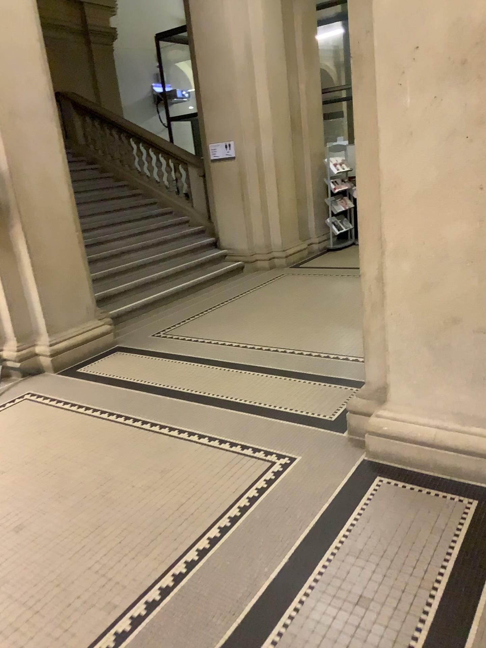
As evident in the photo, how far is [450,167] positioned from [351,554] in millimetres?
1677

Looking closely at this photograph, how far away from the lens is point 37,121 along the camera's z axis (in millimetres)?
4434

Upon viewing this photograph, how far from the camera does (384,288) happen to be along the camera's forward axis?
2670mm

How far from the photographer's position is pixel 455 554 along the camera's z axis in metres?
2.12

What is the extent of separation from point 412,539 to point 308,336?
2.57 meters

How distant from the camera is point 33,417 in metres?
3.82

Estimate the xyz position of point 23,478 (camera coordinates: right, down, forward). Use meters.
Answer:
(-1.24, 0.91, 3.04)

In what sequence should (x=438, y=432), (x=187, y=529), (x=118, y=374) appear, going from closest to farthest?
(x=187, y=529) → (x=438, y=432) → (x=118, y=374)

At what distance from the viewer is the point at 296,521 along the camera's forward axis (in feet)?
7.93

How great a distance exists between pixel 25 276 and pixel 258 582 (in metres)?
3.42

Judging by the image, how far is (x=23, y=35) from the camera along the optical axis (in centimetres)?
425

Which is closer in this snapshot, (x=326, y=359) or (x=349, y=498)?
(x=349, y=498)

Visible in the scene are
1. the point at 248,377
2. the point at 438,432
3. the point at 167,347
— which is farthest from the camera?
the point at 167,347

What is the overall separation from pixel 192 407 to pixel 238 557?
1.55 metres

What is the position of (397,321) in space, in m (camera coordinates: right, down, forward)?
(0.77, 0.02, 2.66)

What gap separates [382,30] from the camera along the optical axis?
231cm

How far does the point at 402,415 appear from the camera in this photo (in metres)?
2.79

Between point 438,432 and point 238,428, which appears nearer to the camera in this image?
point 438,432

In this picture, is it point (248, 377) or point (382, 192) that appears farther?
point (248, 377)

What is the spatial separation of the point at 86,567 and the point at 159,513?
0.42m

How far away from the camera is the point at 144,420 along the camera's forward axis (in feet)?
11.8

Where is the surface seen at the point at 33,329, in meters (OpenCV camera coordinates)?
(-1.83, 0.11, 4.69)

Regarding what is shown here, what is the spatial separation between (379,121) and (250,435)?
6.18 feet
